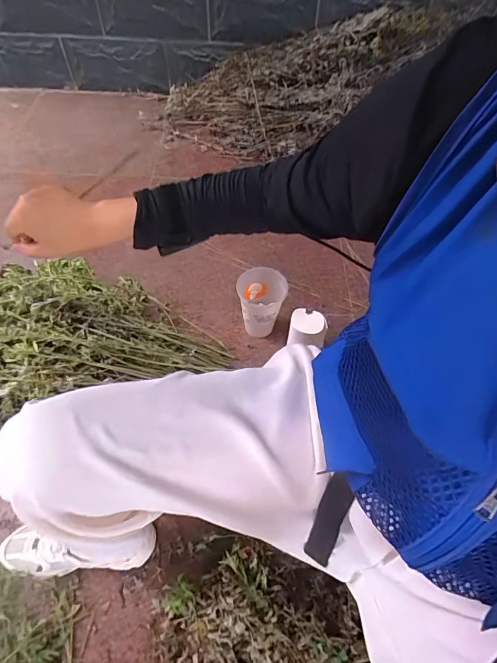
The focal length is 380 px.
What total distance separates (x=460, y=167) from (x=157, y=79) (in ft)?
5.384

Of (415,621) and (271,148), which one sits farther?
(271,148)

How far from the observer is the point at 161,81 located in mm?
1497

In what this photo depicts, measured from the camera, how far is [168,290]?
103.3 centimetres

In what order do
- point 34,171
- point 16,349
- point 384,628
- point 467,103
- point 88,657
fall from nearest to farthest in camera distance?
point 467,103 → point 384,628 → point 88,657 → point 16,349 → point 34,171

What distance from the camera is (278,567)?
61.2cm

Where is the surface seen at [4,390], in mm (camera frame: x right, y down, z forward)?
(-475, 115, 747)

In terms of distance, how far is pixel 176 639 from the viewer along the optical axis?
2.074ft

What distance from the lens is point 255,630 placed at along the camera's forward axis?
0.568 metres

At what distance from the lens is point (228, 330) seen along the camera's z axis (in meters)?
0.967

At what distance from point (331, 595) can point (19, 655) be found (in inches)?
19.52

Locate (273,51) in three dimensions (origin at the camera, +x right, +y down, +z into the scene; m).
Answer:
(0.089, -1.005, 1.352)

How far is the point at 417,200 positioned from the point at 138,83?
5.398 ft

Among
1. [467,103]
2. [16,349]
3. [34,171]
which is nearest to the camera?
[467,103]

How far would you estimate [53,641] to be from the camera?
625mm

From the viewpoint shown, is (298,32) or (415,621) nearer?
(415,621)

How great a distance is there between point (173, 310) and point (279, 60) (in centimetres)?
101.7

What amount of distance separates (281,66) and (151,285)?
95.0 centimetres

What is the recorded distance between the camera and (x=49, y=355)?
30.88 inches

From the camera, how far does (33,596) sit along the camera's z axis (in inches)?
26.13

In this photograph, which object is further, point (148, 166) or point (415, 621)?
point (148, 166)

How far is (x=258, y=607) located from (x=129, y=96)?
5.667ft

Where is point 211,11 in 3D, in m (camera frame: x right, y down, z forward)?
(-0.134, -1.144, 1.352)
